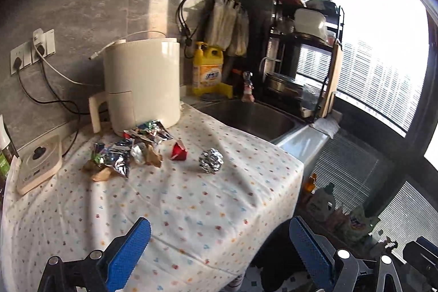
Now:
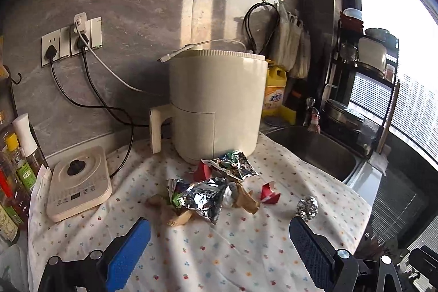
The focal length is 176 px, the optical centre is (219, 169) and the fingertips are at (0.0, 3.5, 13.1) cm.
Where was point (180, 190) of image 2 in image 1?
[99, 151]
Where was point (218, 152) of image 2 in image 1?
[139, 123]
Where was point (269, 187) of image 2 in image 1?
[179, 146]
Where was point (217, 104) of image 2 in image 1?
[135, 84]
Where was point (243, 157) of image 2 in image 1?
[159, 125]
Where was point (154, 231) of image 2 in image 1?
[85, 187]
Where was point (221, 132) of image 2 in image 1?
[141, 106]
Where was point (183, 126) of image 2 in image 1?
[112, 106]
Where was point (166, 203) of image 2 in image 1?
[95, 165]
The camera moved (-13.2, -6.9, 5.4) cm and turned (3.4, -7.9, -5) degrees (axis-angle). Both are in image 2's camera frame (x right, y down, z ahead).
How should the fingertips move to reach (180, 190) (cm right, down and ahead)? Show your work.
In image 1: (99, 151)
Lens distortion: too large to triangulate
Estimated depth ≈ 26.4 cm
Right of the camera = (x - centre x) * depth / focal length = (180 - 219) * 26.4 / 176 = -5.8 cm
Down from the camera = (y - centre y) * depth / focal length = (190 - 169) * 26.4 / 176 = 3.1 cm
From the fingertips = (right, down, depth) - fingertips = (-5.8, 3.1, 26.4) - (0.0, 3.5, 13.1) = (-5.8, -0.4, 13.3) cm
Is that point where the fingertips would close? no
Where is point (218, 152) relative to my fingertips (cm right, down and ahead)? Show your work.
In image 1: (139, 123)
Lens distortion: too large to triangulate
Estimated depth ≈ 37.8 cm
Right of the camera = (x - centre x) * depth / focal length = (218 - 219) * 37.8 / 176 = -0.2 cm
Down from the camera = (y - centre y) * depth / focal length = (152 - 169) * 37.8 / 176 = -3.7 cm
From the fingertips = (right, down, depth) - fingertips = (-0.2, -3.7, 37.8) - (0.0, 3.5, 13.1) = (-0.2, -7.2, 24.7) cm
Is that point where the fingertips would close? no
